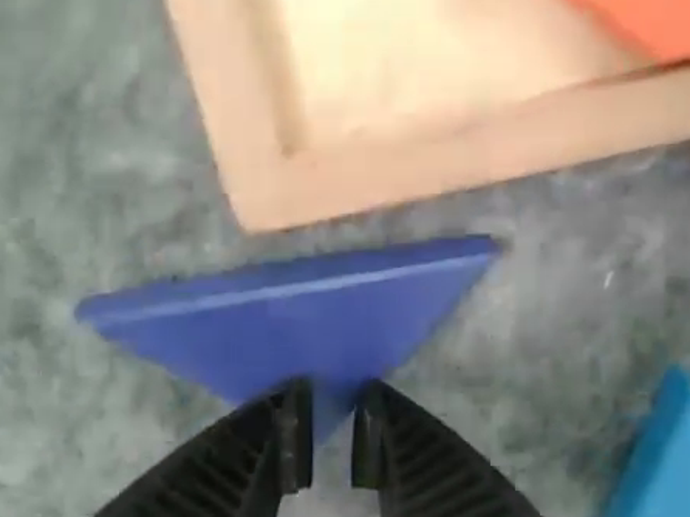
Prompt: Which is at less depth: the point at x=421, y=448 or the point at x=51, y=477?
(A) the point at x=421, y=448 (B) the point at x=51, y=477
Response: (A)

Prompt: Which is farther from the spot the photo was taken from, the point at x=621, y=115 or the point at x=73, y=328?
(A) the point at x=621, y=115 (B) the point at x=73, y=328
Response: (B)

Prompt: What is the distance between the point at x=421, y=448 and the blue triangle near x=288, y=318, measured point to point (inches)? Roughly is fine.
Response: 1 in

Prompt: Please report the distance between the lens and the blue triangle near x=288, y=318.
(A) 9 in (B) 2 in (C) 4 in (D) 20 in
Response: (C)

